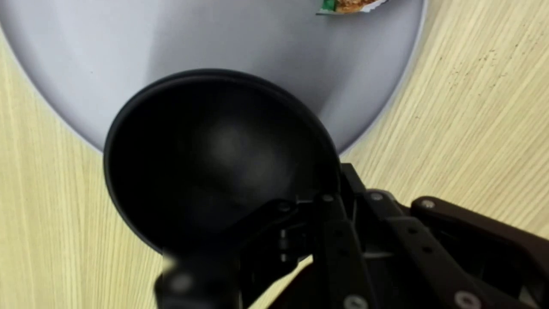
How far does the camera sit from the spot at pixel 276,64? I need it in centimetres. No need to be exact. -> 21
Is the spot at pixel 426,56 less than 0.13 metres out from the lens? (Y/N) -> N
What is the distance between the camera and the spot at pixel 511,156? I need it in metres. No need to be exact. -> 0.24
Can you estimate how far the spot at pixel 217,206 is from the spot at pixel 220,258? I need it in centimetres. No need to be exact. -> 11
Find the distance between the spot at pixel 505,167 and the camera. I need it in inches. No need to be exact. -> 10
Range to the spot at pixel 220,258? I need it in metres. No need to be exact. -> 0.10
